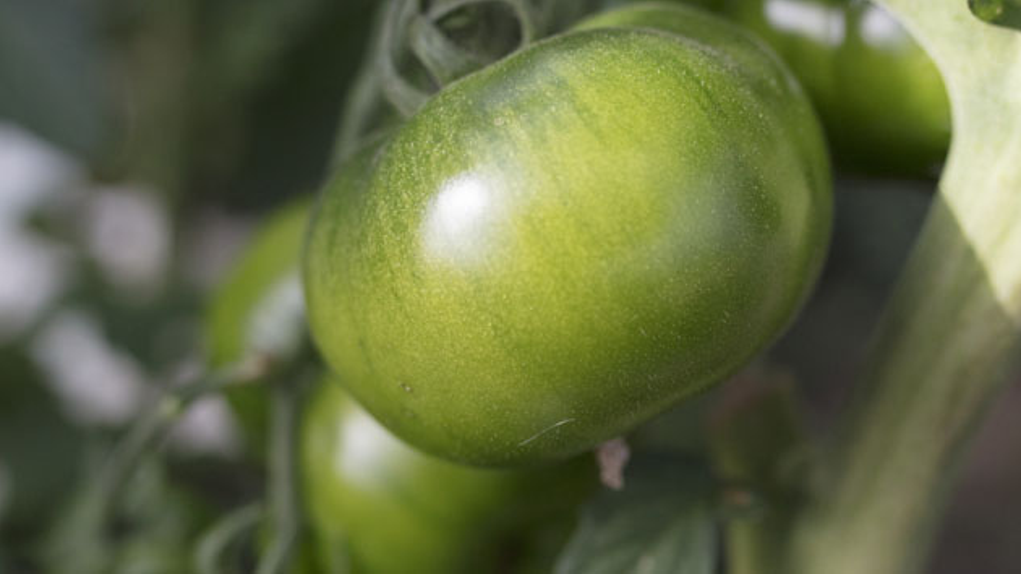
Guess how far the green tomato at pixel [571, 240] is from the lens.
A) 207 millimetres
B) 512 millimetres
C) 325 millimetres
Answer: A)
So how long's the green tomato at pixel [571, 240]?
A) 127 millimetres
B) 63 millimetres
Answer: B)
